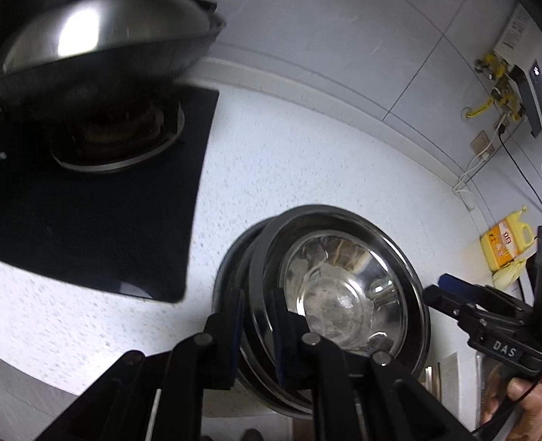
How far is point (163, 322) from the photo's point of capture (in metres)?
0.160

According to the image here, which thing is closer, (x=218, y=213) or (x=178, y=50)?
(x=178, y=50)

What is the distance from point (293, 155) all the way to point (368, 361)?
0.327 metres

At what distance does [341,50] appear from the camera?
0.388 metres

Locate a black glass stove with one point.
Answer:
(83,220)

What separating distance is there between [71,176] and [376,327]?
0.361 meters

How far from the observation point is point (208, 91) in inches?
15.20

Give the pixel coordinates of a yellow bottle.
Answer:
[504, 243]

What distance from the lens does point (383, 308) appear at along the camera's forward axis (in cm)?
19.5

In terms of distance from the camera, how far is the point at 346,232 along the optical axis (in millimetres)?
208

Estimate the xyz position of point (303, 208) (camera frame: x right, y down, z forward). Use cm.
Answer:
(2.8, -1.0, 19.4)

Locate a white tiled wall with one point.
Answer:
(336,35)

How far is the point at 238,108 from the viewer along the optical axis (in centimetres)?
38.3

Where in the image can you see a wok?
(108, 50)

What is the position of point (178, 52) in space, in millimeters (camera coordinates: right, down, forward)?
(-79, -152, 157)

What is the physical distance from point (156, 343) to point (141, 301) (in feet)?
0.125

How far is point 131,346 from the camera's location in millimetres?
138

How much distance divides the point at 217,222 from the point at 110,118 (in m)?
0.194

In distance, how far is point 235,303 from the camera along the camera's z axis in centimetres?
10.3

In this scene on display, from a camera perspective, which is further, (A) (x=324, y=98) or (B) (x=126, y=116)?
(A) (x=324, y=98)

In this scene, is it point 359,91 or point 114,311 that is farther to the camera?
point 359,91
